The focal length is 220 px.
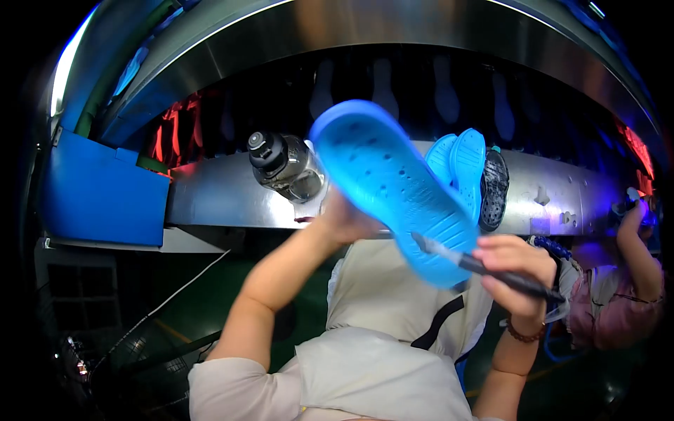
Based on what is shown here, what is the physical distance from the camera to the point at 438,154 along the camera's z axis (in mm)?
476

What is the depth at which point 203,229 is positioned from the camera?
2.450ft

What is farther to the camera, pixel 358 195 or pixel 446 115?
pixel 446 115

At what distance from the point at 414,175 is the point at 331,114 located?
95mm

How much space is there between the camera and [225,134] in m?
0.682

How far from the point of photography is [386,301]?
394mm

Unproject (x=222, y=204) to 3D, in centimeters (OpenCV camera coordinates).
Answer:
(-39.6, -5.8, 60.0)

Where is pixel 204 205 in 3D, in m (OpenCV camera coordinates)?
(-0.484, -0.057, 0.612)

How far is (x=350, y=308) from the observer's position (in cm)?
41.5

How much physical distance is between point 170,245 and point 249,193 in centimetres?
47.8

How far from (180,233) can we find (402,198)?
90.7cm

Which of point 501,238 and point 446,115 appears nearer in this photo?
point 501,238

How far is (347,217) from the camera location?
276mm

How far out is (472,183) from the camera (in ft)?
1.439

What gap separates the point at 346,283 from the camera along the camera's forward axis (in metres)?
0.485

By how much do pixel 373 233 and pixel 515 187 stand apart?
45.2cm

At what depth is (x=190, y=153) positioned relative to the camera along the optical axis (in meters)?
0.744

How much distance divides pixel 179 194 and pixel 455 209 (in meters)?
0.883

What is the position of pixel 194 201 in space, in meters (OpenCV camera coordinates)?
(-0.540, -0.073, 0.624)

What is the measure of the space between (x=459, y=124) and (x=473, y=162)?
22.4 centimetres
